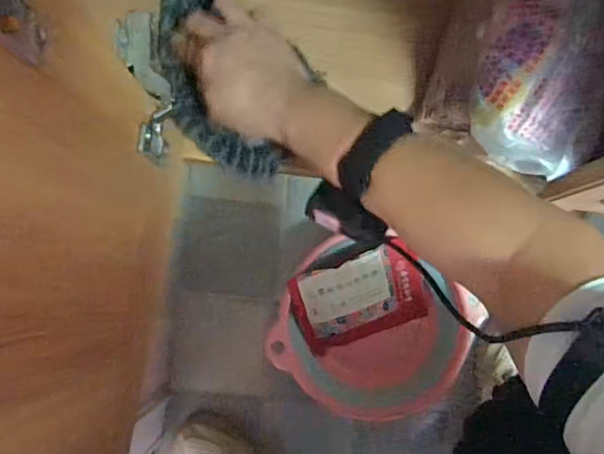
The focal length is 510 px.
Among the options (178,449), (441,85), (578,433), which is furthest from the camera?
(178,449)

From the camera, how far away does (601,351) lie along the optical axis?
238 millimetres

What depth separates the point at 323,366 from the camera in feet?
2.53

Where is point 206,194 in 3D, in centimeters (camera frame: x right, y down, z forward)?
(-14.4, -4.8, 80.3)

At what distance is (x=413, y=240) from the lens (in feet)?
1.19

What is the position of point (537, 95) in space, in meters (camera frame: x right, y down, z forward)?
(0.183, -0.103, 0.392)

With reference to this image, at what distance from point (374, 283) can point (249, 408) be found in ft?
0.88

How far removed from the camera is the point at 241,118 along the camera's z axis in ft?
1.40

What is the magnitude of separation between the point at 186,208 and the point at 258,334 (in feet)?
0.73

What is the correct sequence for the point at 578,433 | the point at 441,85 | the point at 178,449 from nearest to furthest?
1. the point at 578,433
2. the point at 441,85
3. the point at 178,449

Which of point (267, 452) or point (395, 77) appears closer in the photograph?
point (395, 77)

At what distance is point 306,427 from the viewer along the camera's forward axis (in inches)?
30.47

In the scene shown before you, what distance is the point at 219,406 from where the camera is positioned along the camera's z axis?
765 mm

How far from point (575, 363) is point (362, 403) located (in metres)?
0.58

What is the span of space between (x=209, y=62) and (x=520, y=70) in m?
0.24

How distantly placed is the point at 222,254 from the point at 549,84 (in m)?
0.54

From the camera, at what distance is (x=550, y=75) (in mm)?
387

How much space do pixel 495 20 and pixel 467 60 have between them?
56 mm

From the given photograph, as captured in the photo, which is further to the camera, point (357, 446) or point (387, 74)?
point (357, 446)

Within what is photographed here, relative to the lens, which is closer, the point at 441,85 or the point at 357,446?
the point at 441,85

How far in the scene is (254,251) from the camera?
79.5 cm

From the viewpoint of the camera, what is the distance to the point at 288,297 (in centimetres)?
70.8

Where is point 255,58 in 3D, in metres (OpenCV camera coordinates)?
(-0.036, -0.130, 0.416)
